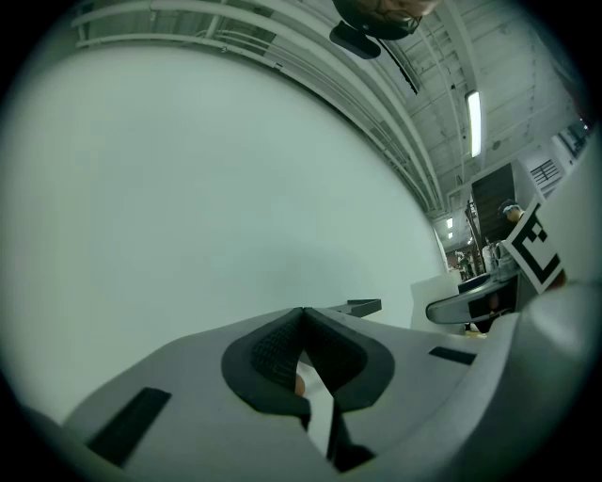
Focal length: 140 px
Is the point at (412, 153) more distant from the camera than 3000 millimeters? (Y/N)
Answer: N
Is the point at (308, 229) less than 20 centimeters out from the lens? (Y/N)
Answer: N
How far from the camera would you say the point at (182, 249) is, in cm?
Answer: 17.8 centimeters
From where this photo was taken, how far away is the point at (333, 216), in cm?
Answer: 41.0 centimeters
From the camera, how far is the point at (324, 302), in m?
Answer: 0.288 meters
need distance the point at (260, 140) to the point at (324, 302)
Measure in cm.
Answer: 45.4 centimeters
